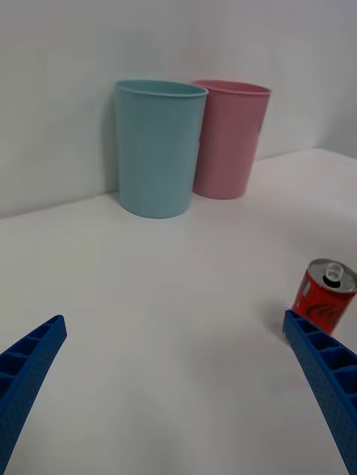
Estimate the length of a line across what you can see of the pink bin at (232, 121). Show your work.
Actual span ≈ 26.4 cm
Opposite edges: (231, 198), (232, 82)
Span in the image = √((232 - 231)² + (198 - 82)²) = 116 px
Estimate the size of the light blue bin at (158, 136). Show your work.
Actual span ≈ 26.5 cm
Opposite edges: (146, 216), (162, 81)
Span in the image = √((162 - 146)² + (216 - 81)²) = 136 px
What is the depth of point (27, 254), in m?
0.445
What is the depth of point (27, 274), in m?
0.408
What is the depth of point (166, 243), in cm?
49.9
